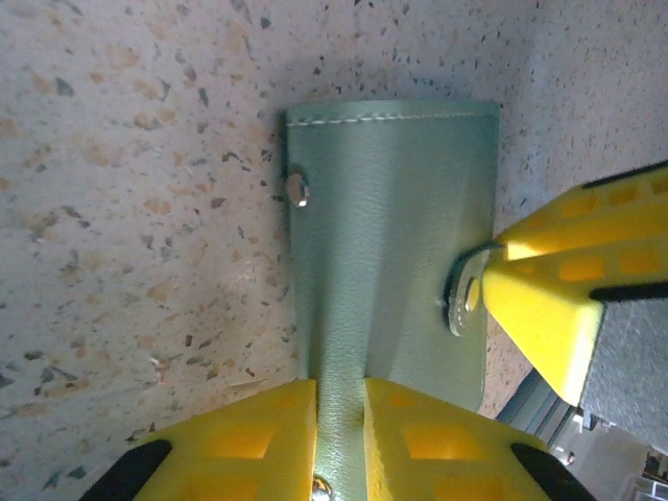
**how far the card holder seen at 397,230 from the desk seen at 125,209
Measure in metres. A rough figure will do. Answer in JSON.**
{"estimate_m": 0.05}

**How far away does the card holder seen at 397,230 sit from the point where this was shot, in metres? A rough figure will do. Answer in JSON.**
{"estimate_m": 0.09}

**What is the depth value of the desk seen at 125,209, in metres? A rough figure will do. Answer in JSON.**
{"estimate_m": 0.07}

